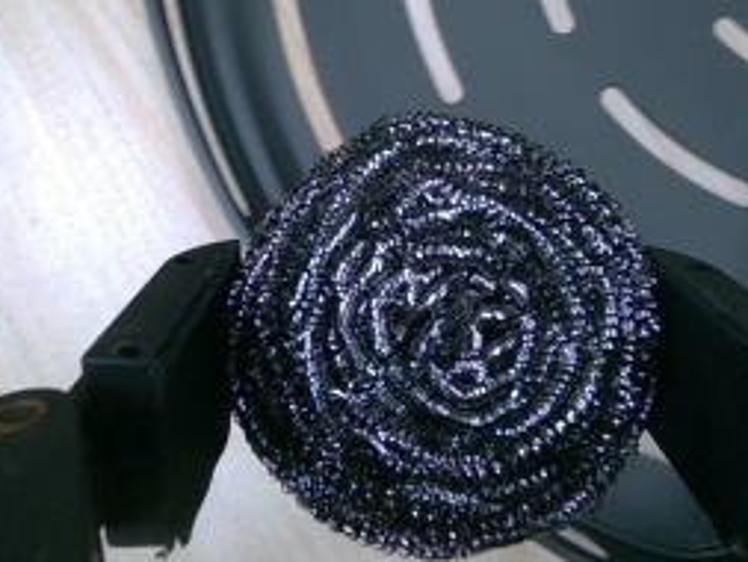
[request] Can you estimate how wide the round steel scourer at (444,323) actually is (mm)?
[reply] 49 millimeters
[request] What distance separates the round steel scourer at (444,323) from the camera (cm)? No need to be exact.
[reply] 7 centimeters
